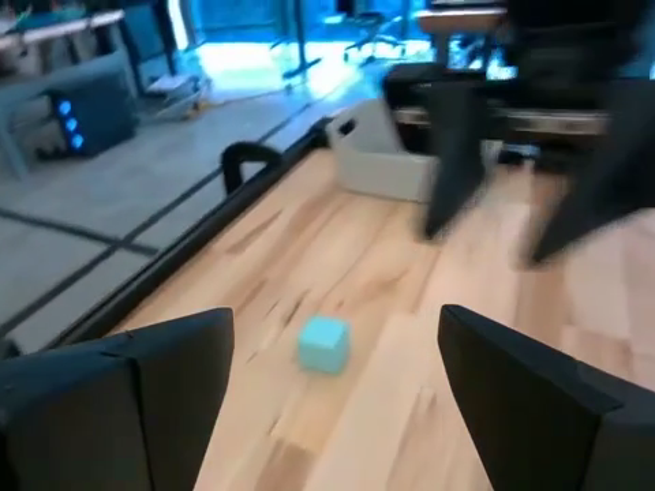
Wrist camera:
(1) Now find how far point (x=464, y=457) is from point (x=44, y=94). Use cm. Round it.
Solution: 343
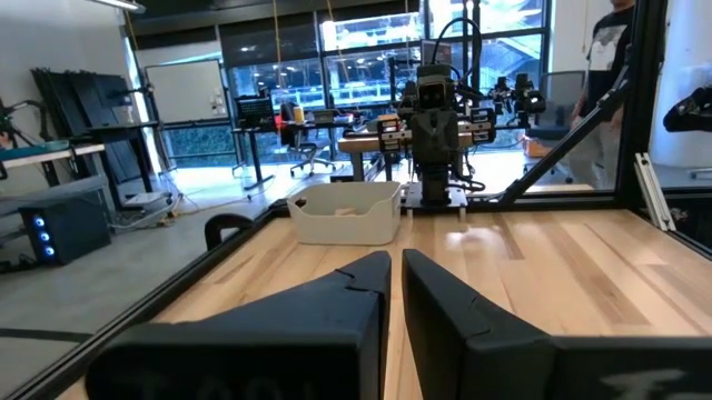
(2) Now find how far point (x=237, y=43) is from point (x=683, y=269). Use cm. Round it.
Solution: 481
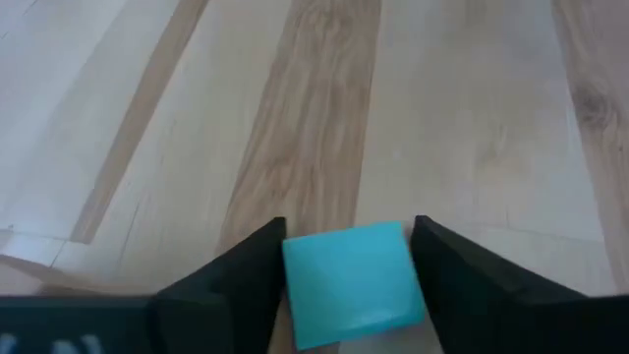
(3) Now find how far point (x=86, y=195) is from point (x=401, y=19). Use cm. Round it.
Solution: 12
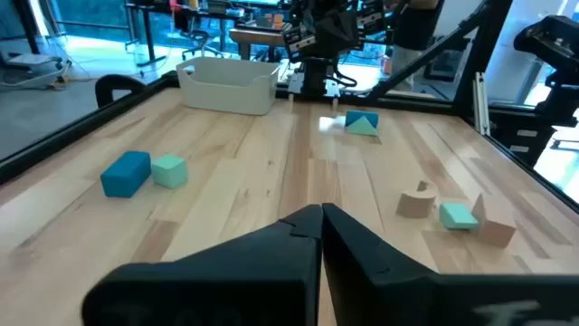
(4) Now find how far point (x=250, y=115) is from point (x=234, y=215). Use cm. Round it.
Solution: 31
